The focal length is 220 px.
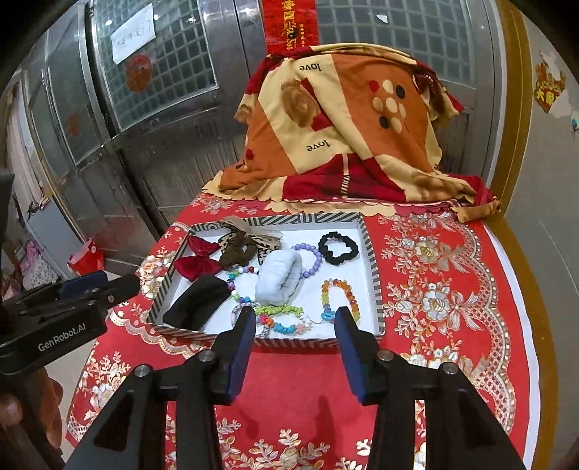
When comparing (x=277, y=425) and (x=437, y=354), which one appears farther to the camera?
(x=437, y=354)

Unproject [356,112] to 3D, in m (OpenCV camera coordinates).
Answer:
(0.158, -0.354, 0.450)

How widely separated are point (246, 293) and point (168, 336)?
0.483 ft

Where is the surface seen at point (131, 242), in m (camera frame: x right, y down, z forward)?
(-1.233, -0.106, 1.390)

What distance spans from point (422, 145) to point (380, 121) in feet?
0.427

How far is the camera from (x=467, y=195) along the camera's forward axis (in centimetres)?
39.6

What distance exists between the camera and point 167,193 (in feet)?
3.287

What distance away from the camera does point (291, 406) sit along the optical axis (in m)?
0.214

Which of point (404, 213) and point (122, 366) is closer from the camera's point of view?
point (122, 366)

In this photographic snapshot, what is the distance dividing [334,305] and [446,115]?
0.624 m

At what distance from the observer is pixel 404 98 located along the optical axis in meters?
0.402

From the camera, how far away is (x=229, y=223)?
38.6 centimetres

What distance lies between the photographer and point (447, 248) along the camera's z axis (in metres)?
0.337

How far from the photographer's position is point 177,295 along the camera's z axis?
0.347m

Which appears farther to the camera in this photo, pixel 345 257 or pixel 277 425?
pixel 345 257

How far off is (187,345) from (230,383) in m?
0.265

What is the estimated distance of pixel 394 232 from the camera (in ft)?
1.259

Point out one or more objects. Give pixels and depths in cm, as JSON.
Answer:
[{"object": "striped tray", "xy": [373, 275], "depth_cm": 29.7}]
